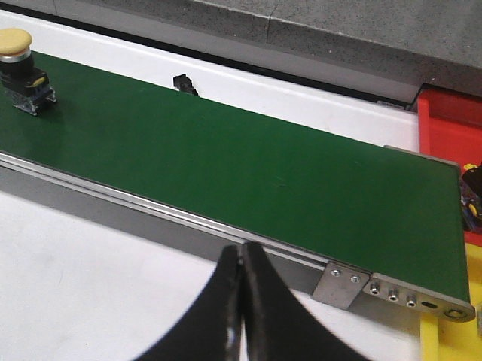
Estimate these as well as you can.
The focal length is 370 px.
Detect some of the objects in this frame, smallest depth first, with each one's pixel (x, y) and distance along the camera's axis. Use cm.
1. yellow plastic bin: [441, 340]; 32.6 cm
2. green metal board: [392, 213]; 33.1 cm
3. black plastic part: [23, 68]; 33.7 cm
4. black plastic part: [21, 83]; 33.9 cm
5. red plastic bin: [450, 123]; 52.5 cm
6. small black plastic part: [182, 83]; 52.6 cm

